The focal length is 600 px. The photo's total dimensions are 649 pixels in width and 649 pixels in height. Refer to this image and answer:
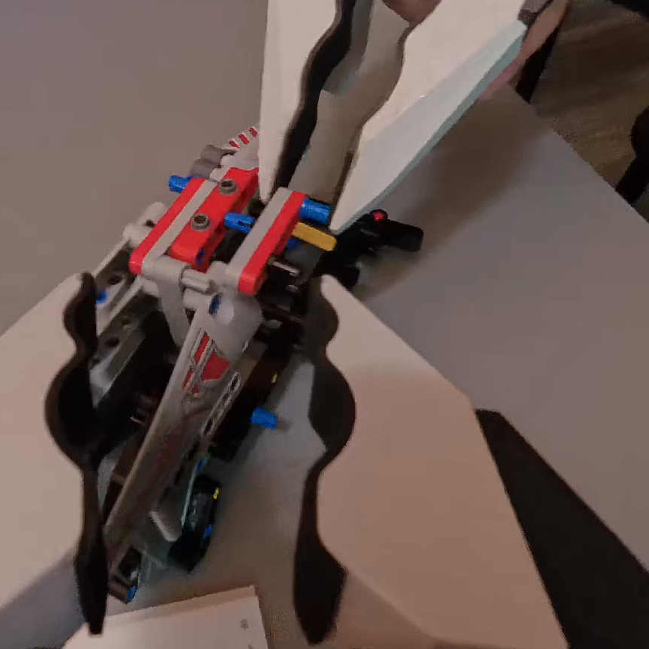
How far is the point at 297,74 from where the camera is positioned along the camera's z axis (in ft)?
0.549

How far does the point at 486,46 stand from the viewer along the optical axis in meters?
0.159

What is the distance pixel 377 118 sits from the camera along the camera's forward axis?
163 millimetres

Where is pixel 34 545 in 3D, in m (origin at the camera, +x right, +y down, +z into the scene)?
(-0.034, 0.026, 0.066)

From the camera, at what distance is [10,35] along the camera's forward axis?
0.359m

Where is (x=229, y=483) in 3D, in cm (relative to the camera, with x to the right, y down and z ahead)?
(-3.6, 5.9, 22.1)

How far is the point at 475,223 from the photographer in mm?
298

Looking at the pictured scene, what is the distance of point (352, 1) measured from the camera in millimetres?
178

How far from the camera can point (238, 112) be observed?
1.085ft

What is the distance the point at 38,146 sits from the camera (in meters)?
0.309

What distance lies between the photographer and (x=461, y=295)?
276mm
